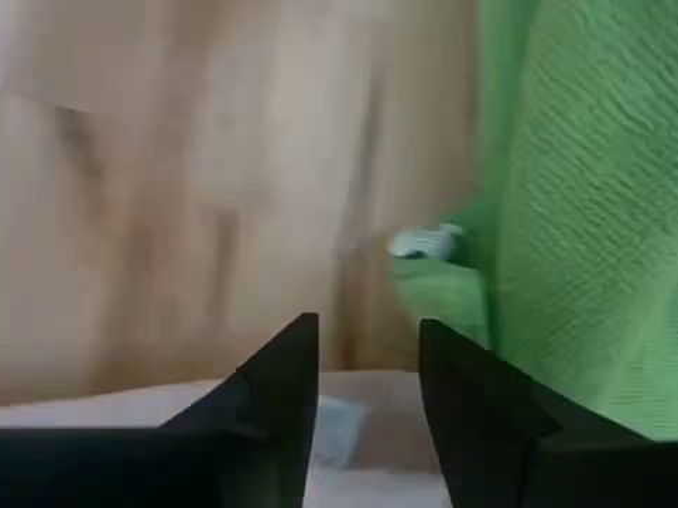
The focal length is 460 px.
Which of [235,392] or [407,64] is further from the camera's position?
[407,64]

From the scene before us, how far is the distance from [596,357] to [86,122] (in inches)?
5.86

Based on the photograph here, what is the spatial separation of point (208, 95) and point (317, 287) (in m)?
0.07

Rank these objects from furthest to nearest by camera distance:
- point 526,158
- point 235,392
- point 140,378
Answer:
point 140,378, point 526,158, point 235,392

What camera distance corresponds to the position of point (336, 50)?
0.14m

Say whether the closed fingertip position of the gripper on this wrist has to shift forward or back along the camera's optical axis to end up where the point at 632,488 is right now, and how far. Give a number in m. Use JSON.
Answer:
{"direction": "back", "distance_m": 0.067}

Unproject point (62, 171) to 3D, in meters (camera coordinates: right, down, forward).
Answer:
(-0.076, -0.023, 0.123)

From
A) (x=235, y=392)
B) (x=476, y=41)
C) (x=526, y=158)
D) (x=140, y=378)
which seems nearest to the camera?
(x=235, y=392)

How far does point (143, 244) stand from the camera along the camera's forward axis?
5.07 inches

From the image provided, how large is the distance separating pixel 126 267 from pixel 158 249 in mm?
10

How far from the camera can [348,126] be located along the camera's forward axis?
0.14 metres

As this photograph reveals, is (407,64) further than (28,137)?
Yes

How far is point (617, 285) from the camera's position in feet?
0.36

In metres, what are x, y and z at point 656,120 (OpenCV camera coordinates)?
(0.066, -0.028, 0.097)

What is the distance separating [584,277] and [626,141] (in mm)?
32

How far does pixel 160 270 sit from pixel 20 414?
5.2 cm

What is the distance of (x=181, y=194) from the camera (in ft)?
0.43

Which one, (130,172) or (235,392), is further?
(130,172)

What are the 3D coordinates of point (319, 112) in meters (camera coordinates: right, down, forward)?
(-0.006, -0.043, 0.140)

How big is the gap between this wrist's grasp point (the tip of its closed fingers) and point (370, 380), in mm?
39

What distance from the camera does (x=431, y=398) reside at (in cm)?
9.3

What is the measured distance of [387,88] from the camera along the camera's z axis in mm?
145

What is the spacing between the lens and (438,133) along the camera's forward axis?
0.15 metres

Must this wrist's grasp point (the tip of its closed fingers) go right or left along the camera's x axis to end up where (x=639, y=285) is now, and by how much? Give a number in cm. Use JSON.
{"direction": "right", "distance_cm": 6.4}

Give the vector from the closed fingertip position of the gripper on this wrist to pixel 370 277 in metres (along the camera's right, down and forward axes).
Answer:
(0.003, -0.012, 0.037)

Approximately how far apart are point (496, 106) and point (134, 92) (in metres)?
0.11

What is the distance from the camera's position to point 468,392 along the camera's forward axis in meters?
0.08
